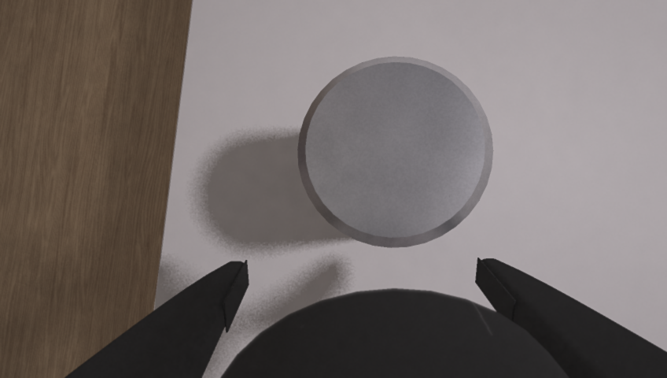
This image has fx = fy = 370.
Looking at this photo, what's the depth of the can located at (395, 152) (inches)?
5.4 inches

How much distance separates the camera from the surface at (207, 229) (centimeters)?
25.8 centimeters

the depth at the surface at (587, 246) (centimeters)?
22.7 centimeters

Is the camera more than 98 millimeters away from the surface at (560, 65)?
Yes

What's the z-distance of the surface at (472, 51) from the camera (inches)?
9.6 inches

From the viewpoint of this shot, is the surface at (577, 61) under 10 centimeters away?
No

